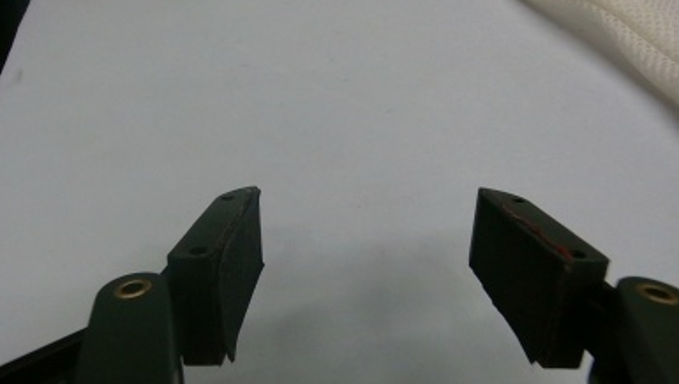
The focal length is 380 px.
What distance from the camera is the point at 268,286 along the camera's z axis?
0.422 feet

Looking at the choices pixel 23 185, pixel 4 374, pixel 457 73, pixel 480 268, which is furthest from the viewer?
pixel 457 73

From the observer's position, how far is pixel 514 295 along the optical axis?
8.5 centimetres

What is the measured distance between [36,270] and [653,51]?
30.3 cm

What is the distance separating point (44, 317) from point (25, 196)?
55 mm

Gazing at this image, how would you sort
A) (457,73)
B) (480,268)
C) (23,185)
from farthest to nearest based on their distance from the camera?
(457,73) > (23,185) > (480,268)

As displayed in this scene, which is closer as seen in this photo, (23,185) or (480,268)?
(480,268)

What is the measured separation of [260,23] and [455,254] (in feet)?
0.61

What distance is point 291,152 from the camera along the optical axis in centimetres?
16.9

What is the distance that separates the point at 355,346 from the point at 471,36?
0.21 meters

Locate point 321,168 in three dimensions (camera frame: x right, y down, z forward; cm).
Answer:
(-0.8, -1.0, 16.4)

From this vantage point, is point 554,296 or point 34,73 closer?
point 554,296

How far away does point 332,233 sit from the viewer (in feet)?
0.47

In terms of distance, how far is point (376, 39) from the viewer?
23.5cm

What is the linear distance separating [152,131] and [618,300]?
17.5cm

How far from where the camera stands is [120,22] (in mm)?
228

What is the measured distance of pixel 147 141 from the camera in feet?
0.55

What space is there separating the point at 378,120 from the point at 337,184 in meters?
0.05

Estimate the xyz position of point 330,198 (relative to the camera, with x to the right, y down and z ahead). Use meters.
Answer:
(-0.004, 0.003, 0.154)

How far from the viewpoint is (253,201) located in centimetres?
9.4

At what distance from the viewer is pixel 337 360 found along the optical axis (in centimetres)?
11.4

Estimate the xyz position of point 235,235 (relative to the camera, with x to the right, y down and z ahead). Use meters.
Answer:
(-0.022, 0.009, 0.079)

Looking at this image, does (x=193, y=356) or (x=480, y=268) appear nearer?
(x=193, y=356)
